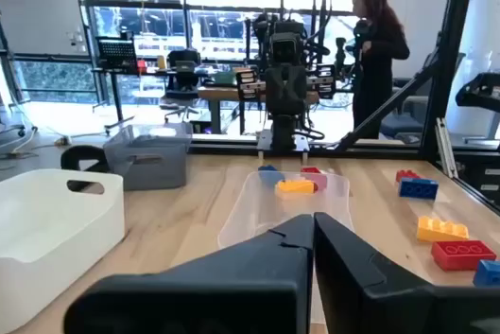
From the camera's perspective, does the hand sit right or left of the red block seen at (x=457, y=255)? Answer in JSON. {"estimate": "left"}
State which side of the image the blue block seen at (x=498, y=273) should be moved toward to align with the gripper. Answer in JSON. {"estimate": "left"}
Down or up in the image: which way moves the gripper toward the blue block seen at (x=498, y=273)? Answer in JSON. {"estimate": "down"}
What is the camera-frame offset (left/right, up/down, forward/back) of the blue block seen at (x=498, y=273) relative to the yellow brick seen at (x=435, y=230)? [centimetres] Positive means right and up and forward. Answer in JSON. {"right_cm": 2.2, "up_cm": -3.0, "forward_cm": -9.8}
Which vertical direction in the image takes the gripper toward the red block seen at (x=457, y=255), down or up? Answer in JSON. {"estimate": "down"}
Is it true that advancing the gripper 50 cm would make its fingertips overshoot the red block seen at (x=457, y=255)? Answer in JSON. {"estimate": true}
